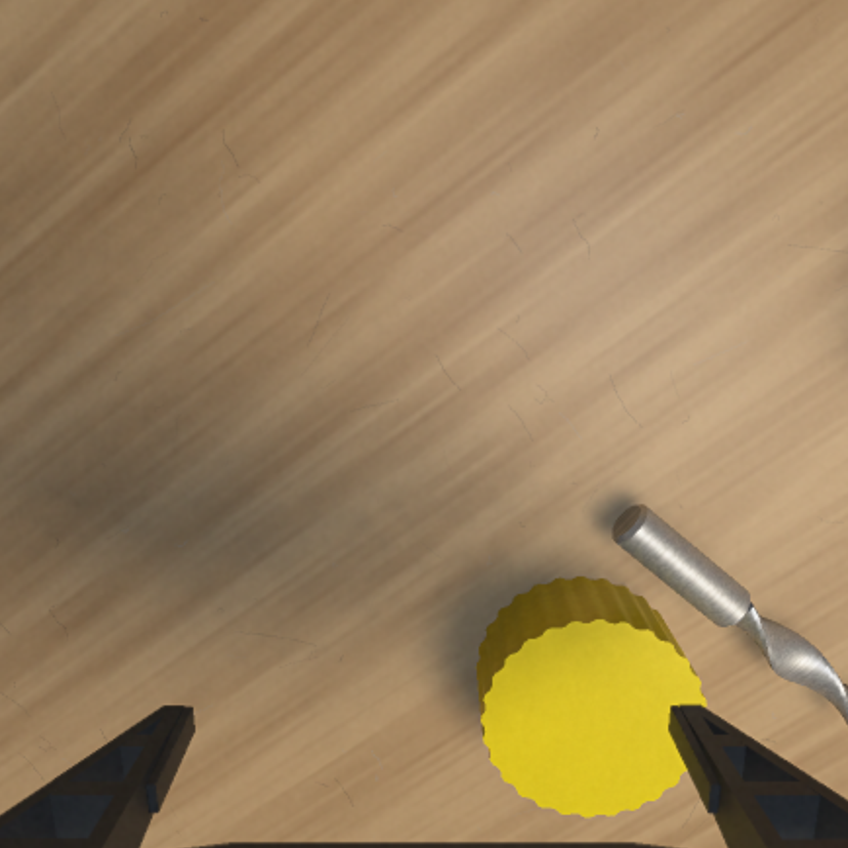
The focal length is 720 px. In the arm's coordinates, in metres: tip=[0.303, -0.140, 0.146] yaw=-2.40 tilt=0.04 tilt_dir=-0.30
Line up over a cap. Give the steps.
Cap: pixel (583, 696)
Where the gripper would land: (432, 604)
Offset right in the picture ≈ 0.037 m
Offset up in the picture ≈ -0.012 m
Picture right, in the arm's axes = (cos(yaw), sin(yaw)) = (cos(-2.40), sin(-2.40)) = (-0.737, -0.675)
Picture up, in the arm's axes = (-sin(yaw), cos(yaw)) = (0.675, -0.737)
Move = offset right × picture right + offset up × picture up = 0.037 × (-0.737, -0.675) + (-0.012) × (0.675, -0.737) = (-0.035, -0.016) m
Goal = tip + move = (0.303, -0.140) + (-0.035, -0.016) = (0.268, -0.156) m
Distance to move = √((-0.035)² + (-0.016)²) = 0.038 m
Lined up before the move (within 0.02 m)? 0.038 ≥ 0.02, so no
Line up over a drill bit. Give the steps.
Drill bit: pixel (733, 608)
Where the gripper would land: (432, 604)
Offset right in the picture ≈ 0.075 m
Offset up in the picture ≈ 0.007 m
Picture right, in the arm's axes = (cos(yaw), sin(yaw)) = (cos(-2.40), sin(-2.40)) = (-0.737, -0.675)
Picture up, in the arm's axes = (-sin(yaw), cos(yaw)) = (0.675, -0.737)
Move = offset right × picture right + offset up × picture up = 0.075 × (-0.737, -0.675) + 0.007 × (0.675, -0.737) = (-0.051, -0.056) m
Goal = tip + move = (0.303, -0.140) + (-0.051, -0.056) = (0.252, -0.196) m
Distance to move = √((-0.051)² + (-0.056)²) = 0.076 m
Lined up before the move (within 0.02 m)? 0.076 ≥ 0.02, so no
